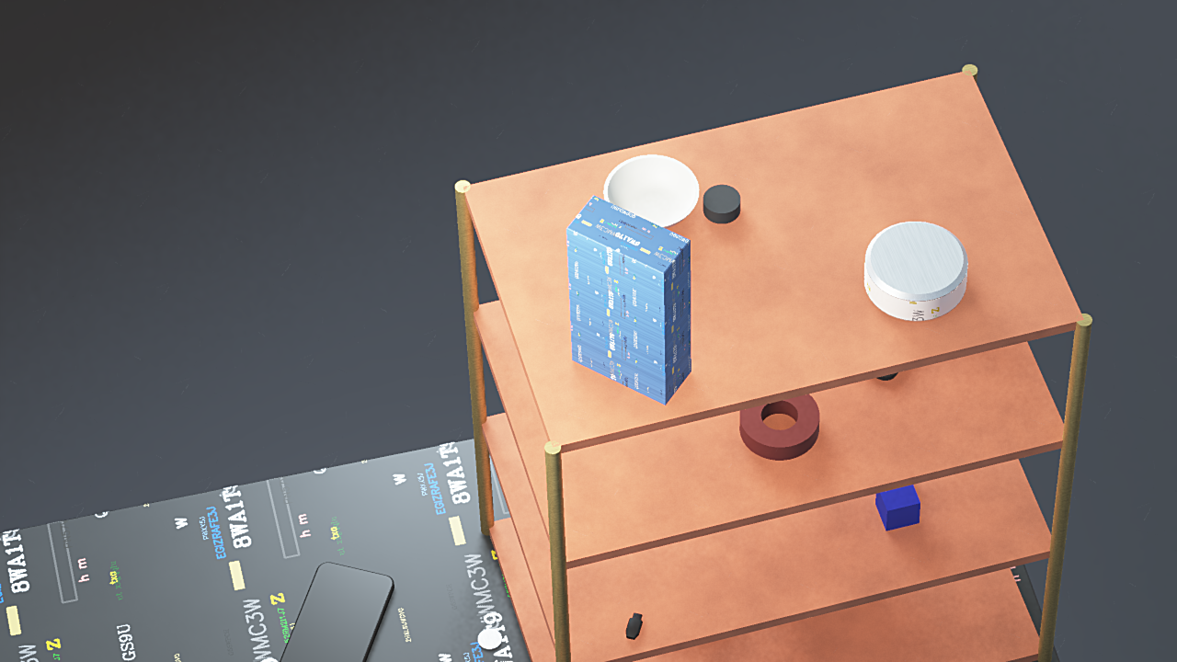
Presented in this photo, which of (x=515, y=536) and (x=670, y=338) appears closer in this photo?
(x=670, y=338)

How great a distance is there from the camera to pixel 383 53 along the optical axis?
5353mm

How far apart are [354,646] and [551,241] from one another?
1.777 ft

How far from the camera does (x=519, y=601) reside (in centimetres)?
381.5

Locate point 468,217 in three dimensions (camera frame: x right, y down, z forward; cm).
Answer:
(-10.3, -9.8, 350.5)

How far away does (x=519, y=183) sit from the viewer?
3.482m

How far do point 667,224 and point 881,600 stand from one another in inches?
21.87

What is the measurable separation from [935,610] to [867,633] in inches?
2.70

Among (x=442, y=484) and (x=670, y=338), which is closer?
(x=670, y=338)

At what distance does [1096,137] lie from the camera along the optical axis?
5.236 metres

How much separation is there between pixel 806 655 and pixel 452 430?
4.155 ft

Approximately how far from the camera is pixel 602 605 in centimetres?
361.1

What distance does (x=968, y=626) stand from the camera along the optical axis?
12.422ft

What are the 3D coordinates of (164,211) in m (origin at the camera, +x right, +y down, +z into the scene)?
(-0.540, -0.152, 5.195)

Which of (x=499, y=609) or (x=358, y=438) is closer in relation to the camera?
(x=499, y=609)

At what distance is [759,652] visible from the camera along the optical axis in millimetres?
3774

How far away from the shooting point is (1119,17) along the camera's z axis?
5.363 meters
